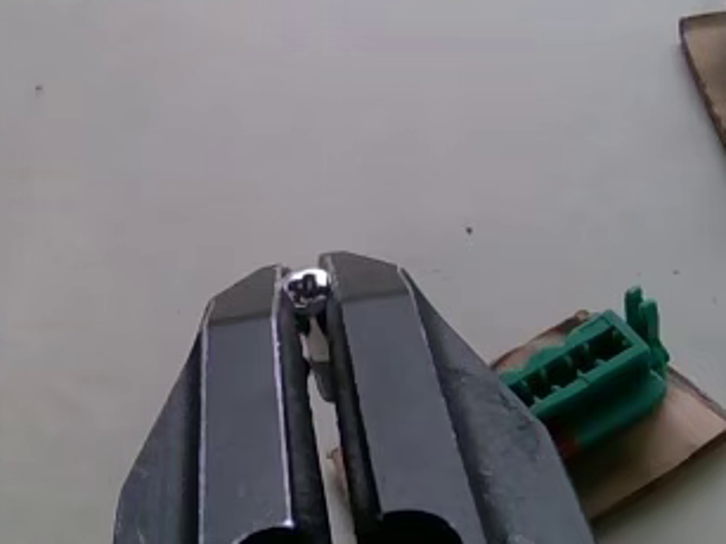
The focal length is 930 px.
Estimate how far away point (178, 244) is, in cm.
16.8
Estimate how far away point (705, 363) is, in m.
0.126
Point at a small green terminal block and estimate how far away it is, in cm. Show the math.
Location: (590, 386)
Edges: (573, 332), (632, 421)
Span in the image = √((632 − 573)² + (421 − 332)²) = 107 px
Physical span ≈ 1.4 cm
Depth = focal length × physical span / span in the image = 930 × 1.4 / 107 = 12.2 cm
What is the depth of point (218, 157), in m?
0.176
